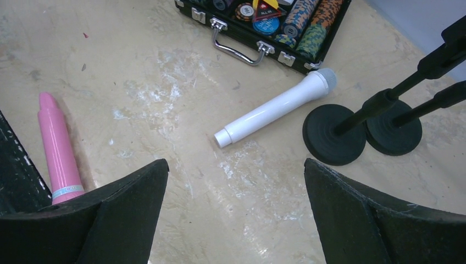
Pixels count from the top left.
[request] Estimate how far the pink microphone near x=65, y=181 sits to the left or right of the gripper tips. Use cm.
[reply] left 23.2 cm
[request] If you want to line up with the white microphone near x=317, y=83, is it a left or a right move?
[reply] right
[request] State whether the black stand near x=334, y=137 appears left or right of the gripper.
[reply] right
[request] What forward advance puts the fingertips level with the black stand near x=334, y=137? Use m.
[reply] 0.188 m
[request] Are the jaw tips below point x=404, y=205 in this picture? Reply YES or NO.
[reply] NO
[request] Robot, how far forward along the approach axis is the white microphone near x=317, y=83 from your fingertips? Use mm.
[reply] 251 mm
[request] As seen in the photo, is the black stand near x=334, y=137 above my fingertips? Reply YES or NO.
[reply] YES
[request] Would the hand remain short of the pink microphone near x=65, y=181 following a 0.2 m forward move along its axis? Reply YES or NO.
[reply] NO
